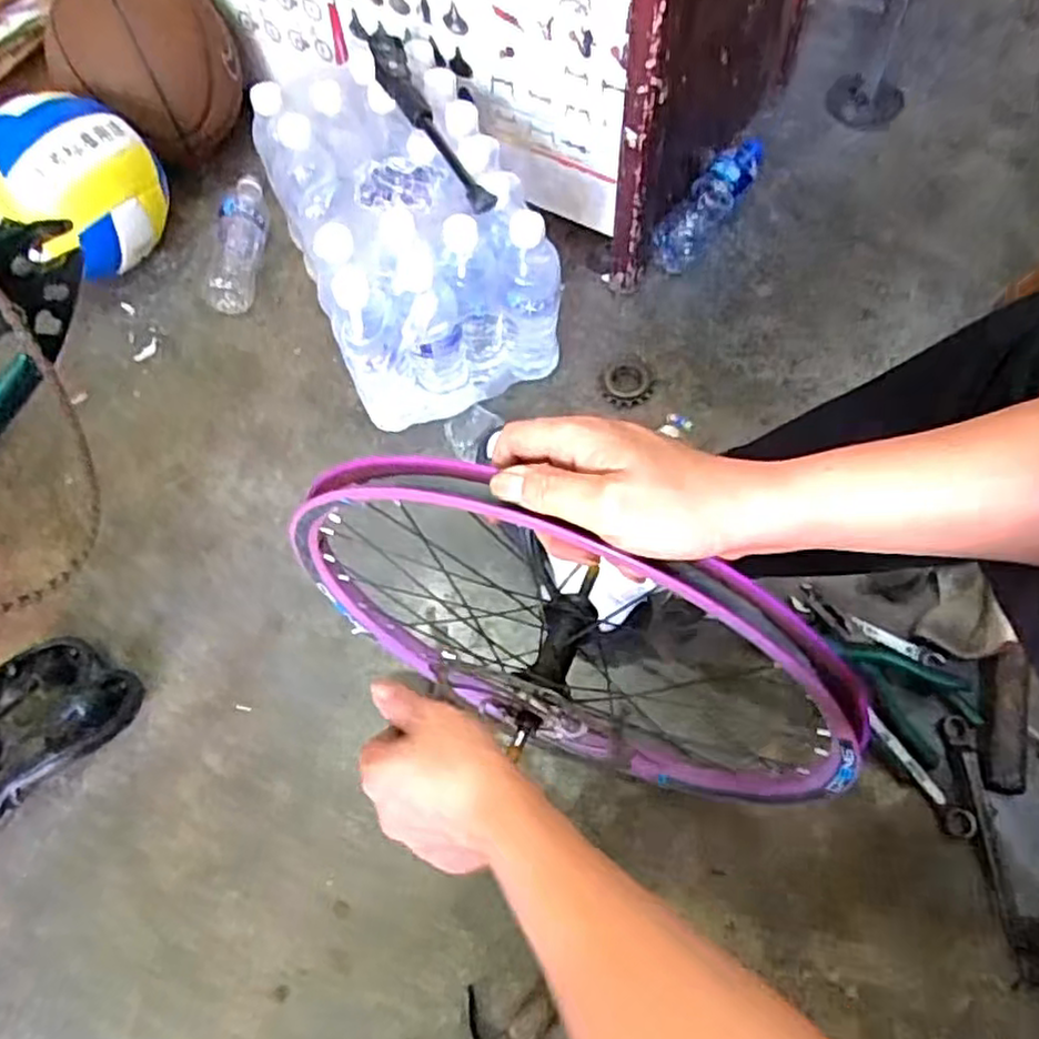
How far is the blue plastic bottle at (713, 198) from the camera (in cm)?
101.3
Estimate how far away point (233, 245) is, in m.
0.98
